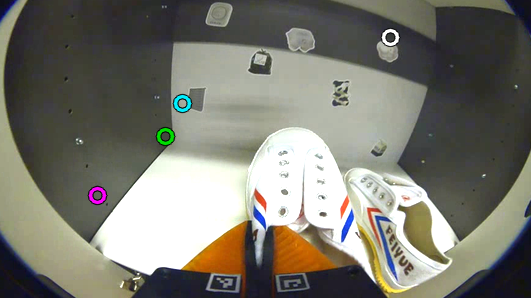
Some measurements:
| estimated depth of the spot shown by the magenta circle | 15.2 centimetres |
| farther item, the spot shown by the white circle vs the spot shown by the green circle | the spot shown by the green circle |
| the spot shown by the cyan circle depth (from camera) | 29.5 centimetres |
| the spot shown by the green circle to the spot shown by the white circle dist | 43.3 centimetres |
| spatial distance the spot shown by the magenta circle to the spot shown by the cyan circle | 21.2 centimetres |
